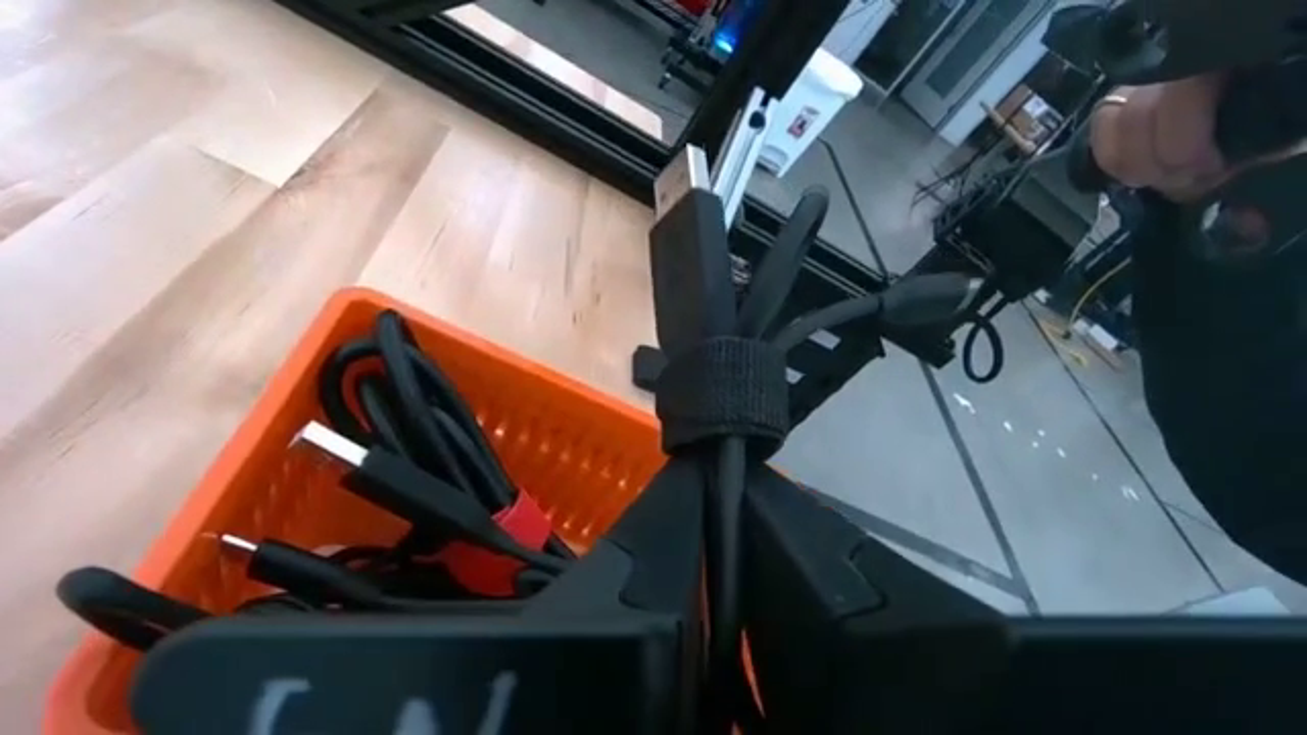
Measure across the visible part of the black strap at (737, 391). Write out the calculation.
Actual span ≈ 2.1 cm
Opposite edges: (657, 398), (787, 388)
Apparent span = √((787 − 657)² + (398 − 388)²) = 130 px
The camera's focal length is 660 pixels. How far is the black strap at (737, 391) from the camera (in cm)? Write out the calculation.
Distance = focal length × actual span / apparent span = 660 × 2.1 / 130 = 10.7 cm
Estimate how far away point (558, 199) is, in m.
0.415
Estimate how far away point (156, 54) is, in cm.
30.1
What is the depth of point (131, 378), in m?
0.198
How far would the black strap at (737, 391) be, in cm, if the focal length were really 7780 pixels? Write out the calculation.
Distance = focal length × actual span / apparent span = 7780 × 2.1 / 130 = 125.7 cm
